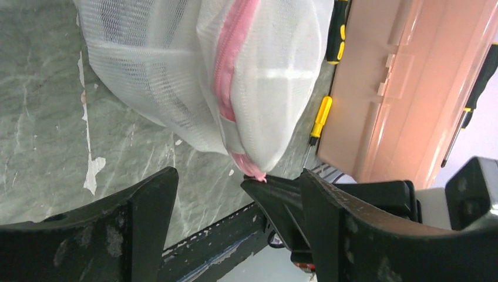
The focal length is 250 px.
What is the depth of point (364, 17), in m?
0.43
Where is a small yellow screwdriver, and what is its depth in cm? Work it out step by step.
Location: (322, 114)
Edge pixels: (303, 167), (329, 96)
Size in the image = √((329 − 303)² + (167 − 96)²) = 76 px
True size ≈ 14.7 cm
Distance = focal length × true size ÷ size in the image = 250 × 14.7 ÷ 76 = 48.4 cm
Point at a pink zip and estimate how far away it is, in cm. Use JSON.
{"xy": [237, 20], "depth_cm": 11.7}
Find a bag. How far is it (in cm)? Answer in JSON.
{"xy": [229, 74], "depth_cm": 12.8}
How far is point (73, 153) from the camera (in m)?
0.19
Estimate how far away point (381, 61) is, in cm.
41.8
